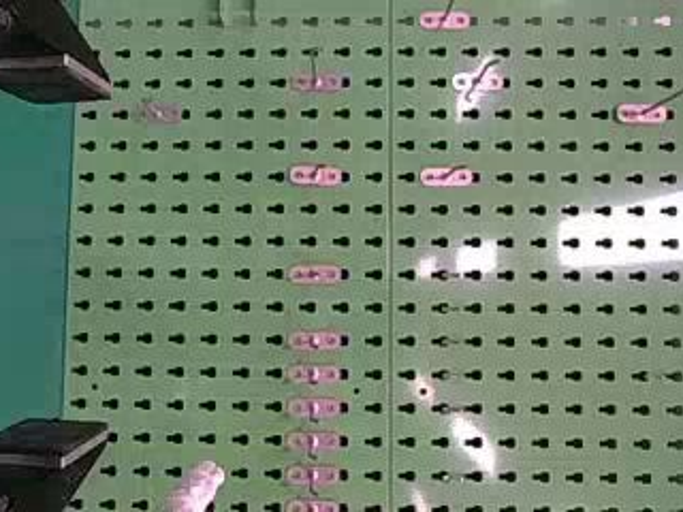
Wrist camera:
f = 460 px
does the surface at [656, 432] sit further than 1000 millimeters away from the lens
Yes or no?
no
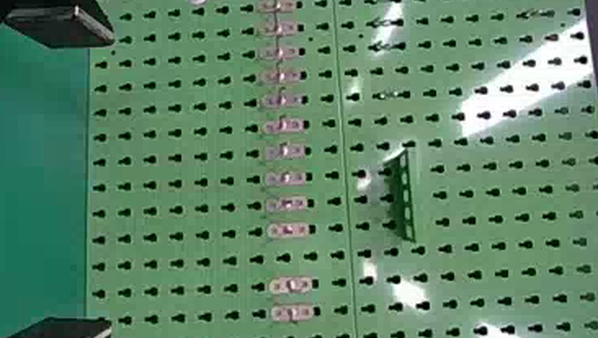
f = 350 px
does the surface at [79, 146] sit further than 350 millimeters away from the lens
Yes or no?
yes
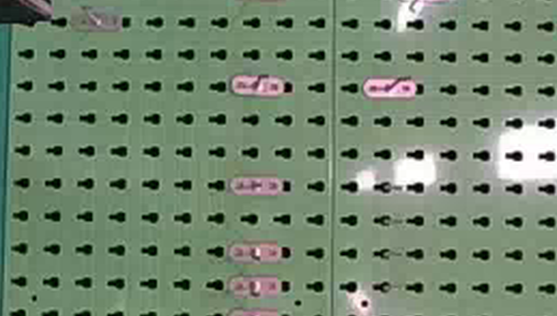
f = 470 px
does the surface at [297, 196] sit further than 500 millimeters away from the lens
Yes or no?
yes
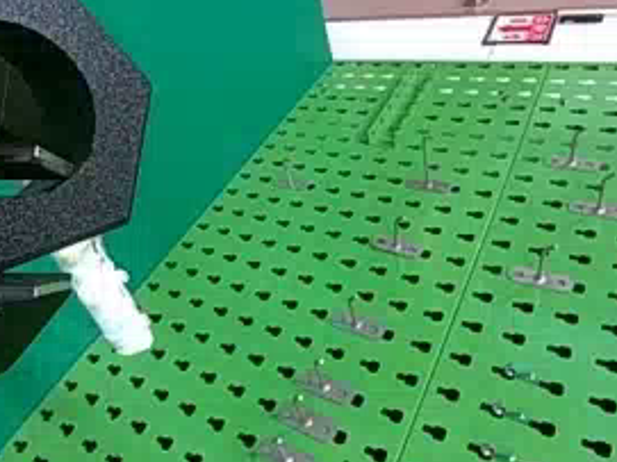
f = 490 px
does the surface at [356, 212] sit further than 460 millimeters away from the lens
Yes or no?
yes
